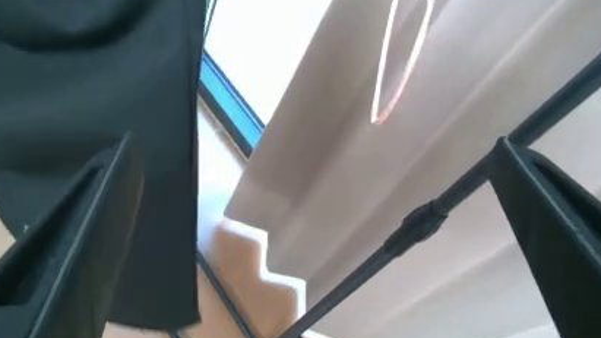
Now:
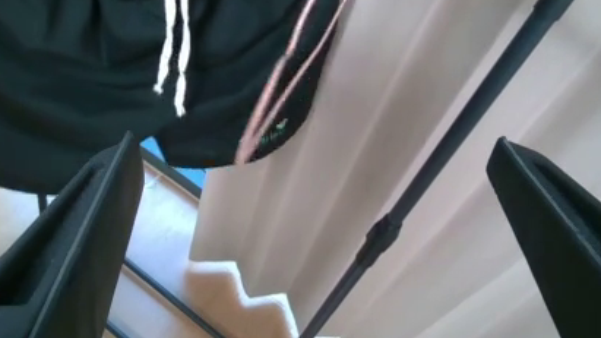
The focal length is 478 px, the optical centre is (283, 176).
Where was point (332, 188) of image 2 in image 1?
[386, 181]
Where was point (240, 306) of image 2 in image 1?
[258, 278]
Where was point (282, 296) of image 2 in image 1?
[302, 282]
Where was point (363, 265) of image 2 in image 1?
[390, 254]
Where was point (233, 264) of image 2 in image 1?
[264, 234]
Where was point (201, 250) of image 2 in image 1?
[237, 209]
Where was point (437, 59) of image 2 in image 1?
[544, 62]
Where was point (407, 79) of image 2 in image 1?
[502, 80]
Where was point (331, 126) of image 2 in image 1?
[404, 111]
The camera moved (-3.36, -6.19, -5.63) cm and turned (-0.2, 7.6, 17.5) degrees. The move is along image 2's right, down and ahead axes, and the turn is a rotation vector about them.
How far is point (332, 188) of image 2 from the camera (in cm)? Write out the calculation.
Same point in image 1: (386, 181)
Lens distortion: small
With the camera's turn undone = (386, 181) rotated by (0.2, -7.6, -17.5) degrees = (319, 158)
Parallax in y = 158 - 188 = -30 px
Pixels from centre = 158 - 176 = -18 px
Depth = (focal length * move down - pixels from centre * move ahead) / parallax = (478 * (-6.19) - (-18) * (-5.63)) / (-30) = (-2958.82 - 101.34) / (-30) = -3060.16 / (-30) = 102.0 cm
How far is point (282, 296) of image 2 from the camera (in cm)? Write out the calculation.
Same point in image 1: (302, 282)
Lens distortion: small
With the camera's turn undone = (302, 282) rotated by (0.2, -7.6, -17.5) degrees = (270, 279)
Parallax in y = 279 - 296 = -17 px
Pixels from centre = 279 - 176 = 103 px
Depth = (focal length * move down - pixels from centre * move ahead) / parallax = (478 * (-6.19) - 103 * (-5.63)) / (-17) = (-2958.82 - (-579.89)) / (-17) = -2378.93 / (-17) = 139.9 cm
